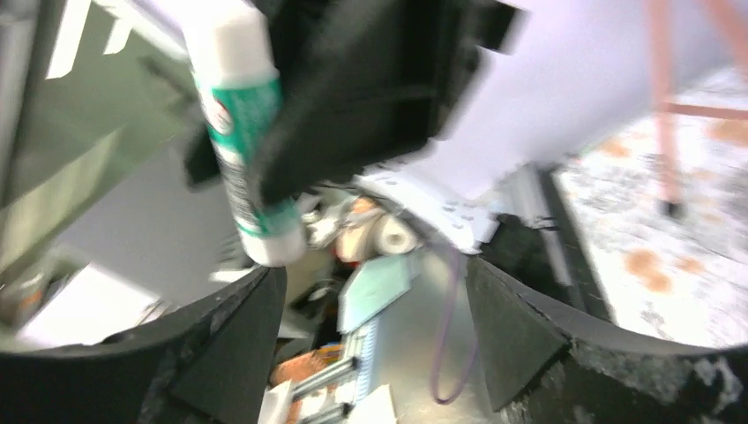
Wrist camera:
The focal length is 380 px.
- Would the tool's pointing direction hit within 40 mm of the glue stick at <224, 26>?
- no
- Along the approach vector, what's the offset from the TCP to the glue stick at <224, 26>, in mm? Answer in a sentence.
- Measured along the approach axis, the fingertips are short of the glue stick at <224, 26> by 5 mm.
